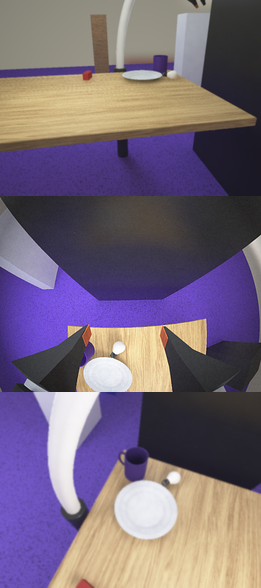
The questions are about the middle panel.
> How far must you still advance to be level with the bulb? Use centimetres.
20.3
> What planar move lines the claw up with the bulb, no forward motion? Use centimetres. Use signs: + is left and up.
[4.7, -27.2]
